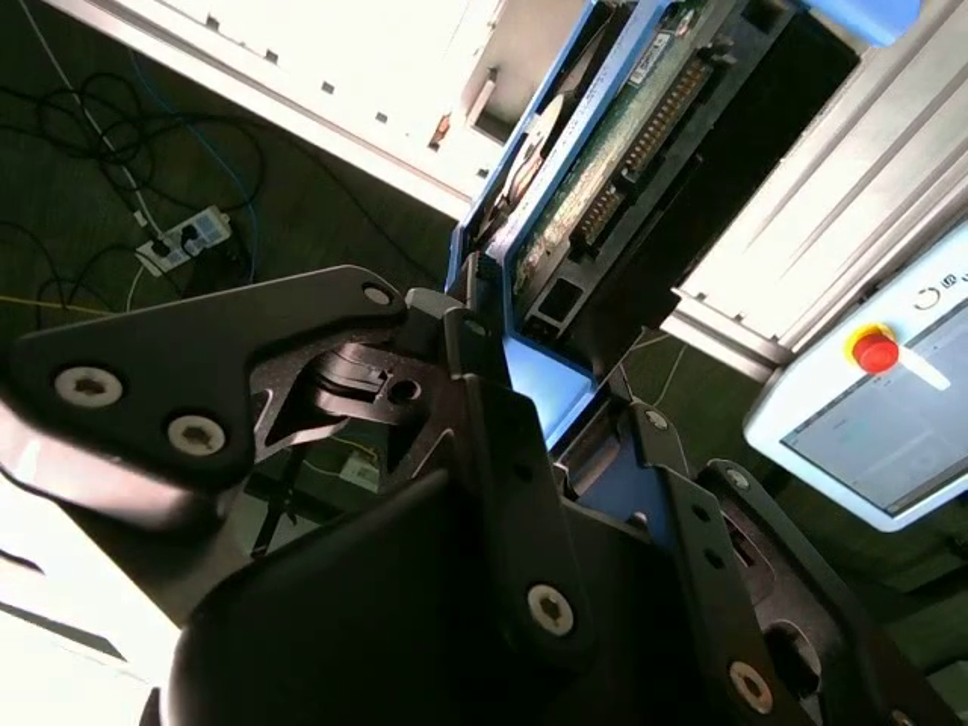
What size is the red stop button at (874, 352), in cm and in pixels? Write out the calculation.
True size: about 3.0 cm
Opposite edges: (860, 338), (890, 368)
Size in the image = sqrt((890 - 860)^2 + (368 - 338)^2) = 42 px
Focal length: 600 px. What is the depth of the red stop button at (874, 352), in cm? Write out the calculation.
Depth = focal length * true size / size in the image = 600 * 3.0 / 42 = 42.9 cm
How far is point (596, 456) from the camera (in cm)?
13.1
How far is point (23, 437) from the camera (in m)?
0.06
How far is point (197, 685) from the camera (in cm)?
5.1
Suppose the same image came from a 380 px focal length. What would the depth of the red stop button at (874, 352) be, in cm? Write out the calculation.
Depth = focal length * true size / size in the image = 380 * 3.0 / 42 = 27.1 cm
